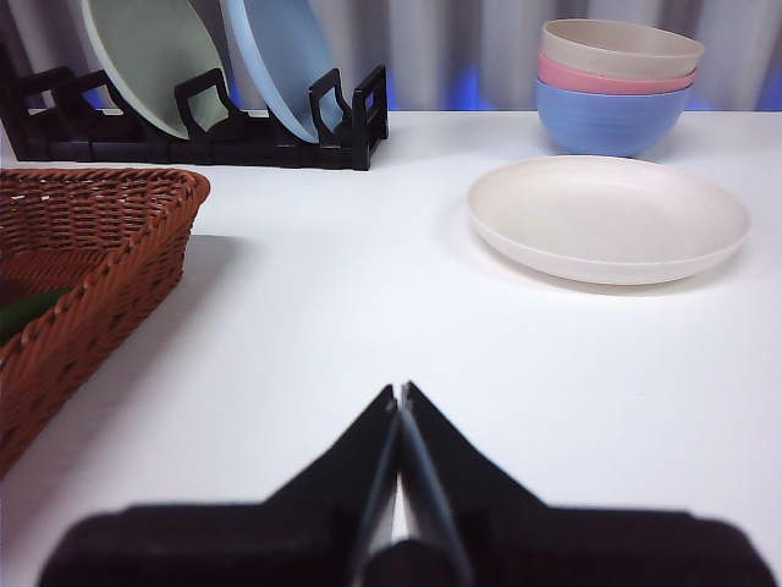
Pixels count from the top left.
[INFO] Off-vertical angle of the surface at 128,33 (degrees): 14
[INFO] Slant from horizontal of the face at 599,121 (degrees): 74
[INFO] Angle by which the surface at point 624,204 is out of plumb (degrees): 84
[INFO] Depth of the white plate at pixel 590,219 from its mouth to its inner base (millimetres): 24
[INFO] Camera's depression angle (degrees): 33
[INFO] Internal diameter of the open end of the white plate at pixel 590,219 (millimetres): 185
